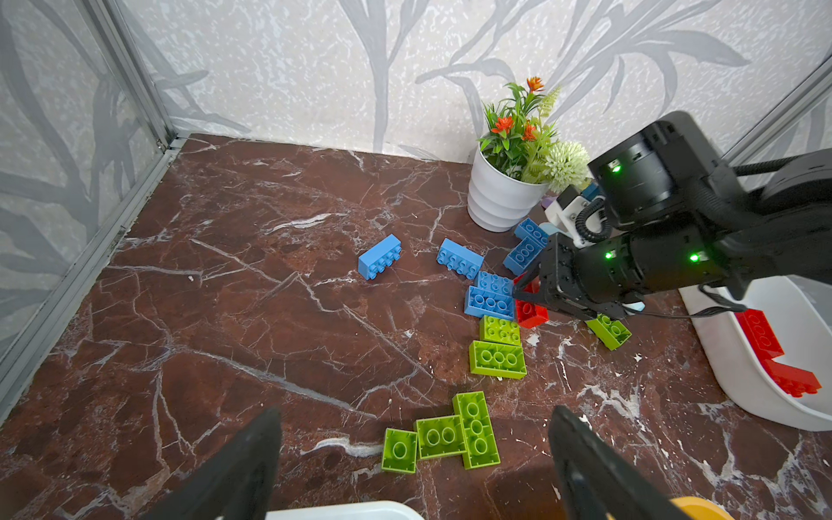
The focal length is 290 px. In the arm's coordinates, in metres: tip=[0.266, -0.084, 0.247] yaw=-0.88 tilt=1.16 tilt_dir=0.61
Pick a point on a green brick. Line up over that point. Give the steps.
Green brick: at (481, 456)
Spot straight below the gripper: (367, 487)
Offset right in the picture ≈ 0.111 m
Offset up in the picture ≈ 0.023 m
Picture right, in the arm's axes = (cos(yaw), sin(yaw)) = (cos(-0.88), sin(-0.88)) = (0.637, -0.771)
Picture up, in the arm's axes = (-sin(yaw), cos(yaw)) = (0.771, 0.637)
Move = offset right × picture right + offset up × picture up = 0.111 × (0.637, -0.771) + 0.023 × (0.771, 0.637) = (0.088, -0.071) m
Target = tip + move = (0.266, -0.084) + (0.088, -0.071) = (0.354, -0.155) m
Distance to move = √(0.088² + (-0.071)²) = 0.113 m
Already lined up (within 0.02 m)? 0.113 ≥ 0.02, so no
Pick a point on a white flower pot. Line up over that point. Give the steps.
White flower pot: at (504, 199)
Spot straight below the gripper: (367, 487)
Offset right in the picture ≈ 0.168 m
Offset up in the picture ≈ 0.321 m
Picture right, in the arm's axes = (cos(yaw), sin(yaw)) = (cos(-0.88), sin(-0.88)) = (0.637, -0.771)
Picture up, in the arm's axes = (-sin(yaw), cos(yaw)) = (0.771, 0.637)
Move = offset right × picture right + offset up × picture up = 0.168 × (0.637, -0.771) + 0.321 × (0.771, 0.637) = (0.355, 0.075) m
Target = tip + move = (0.266, -0.084) + (0.355, 0.075) = (0.621, -0.009) m
Distance to move = √(0.355² + 0.075²) = 0.363 m
Already lined up (within 0.02 m)? 0.363 ≥ 0.02, so no
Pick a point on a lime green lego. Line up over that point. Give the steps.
Lime green lego: at (498, 331)
Spot straight below the gripper: (367, 487)
Offset right in the picture ≈ 0.153 m
Offset up in the picture ≈ 0.152 m
Picture right, in the arm's axes = (cos(yaw), sin(yaw)) = (cos(-0.88), sin(-0.88)) = (0.637, -0.771)
Picture up, in the arm's axes = (-sin(yaw), cos(yaw)) = (0.771, 0.637)
Move = offset right × picture right + offset up × picture up = 0.153 × (0.637, -0.771) + 0.152 × (0.771, 0.637) = (0.215, -0.021) m
Target = tip + move = (0.266, -0.084) + (0.215, -0.021) = (0.481, -0.105) m
Distance to move = √(0.215² + (-0.021)²) = 0.216 m
Already lined up (within 0.02 m)? 0.216 ≥ 0.02, so no
